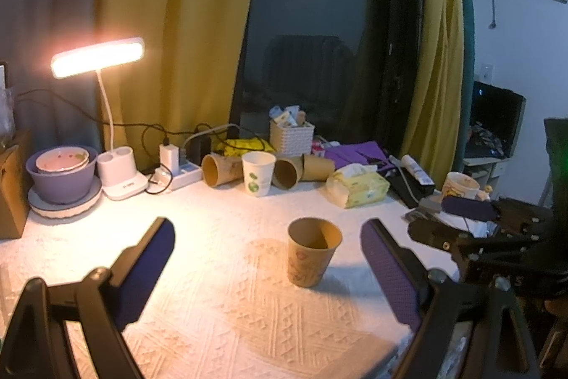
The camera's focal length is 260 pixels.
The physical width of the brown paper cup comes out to fifty-nine millimetres.
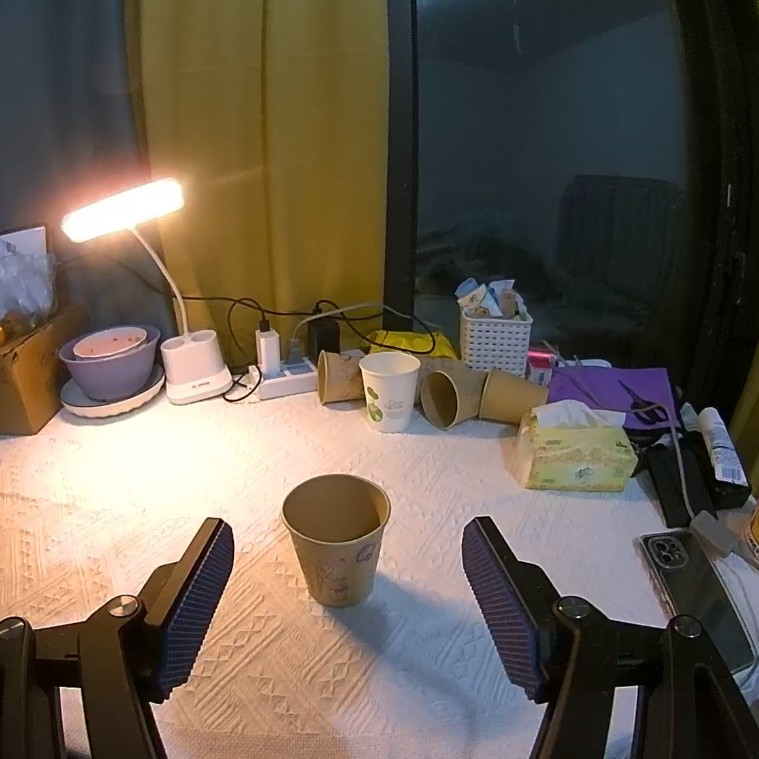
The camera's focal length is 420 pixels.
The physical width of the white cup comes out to sixty-one millimetres.
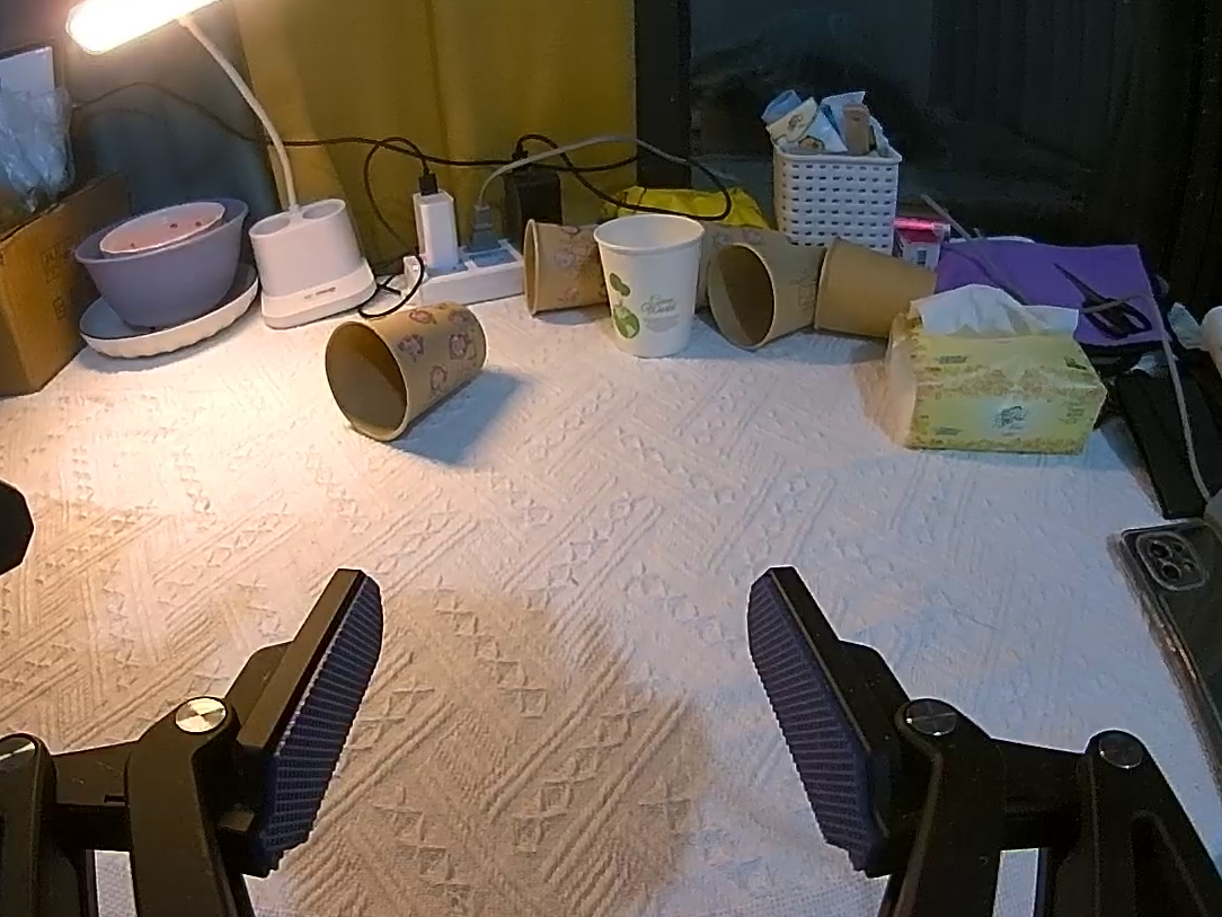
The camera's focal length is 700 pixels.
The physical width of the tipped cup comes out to sixty-four millimetres.
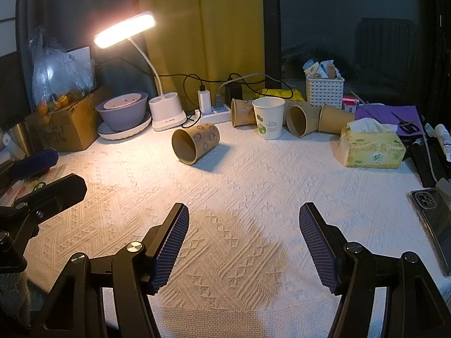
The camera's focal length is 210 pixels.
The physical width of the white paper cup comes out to sixty millimetres.
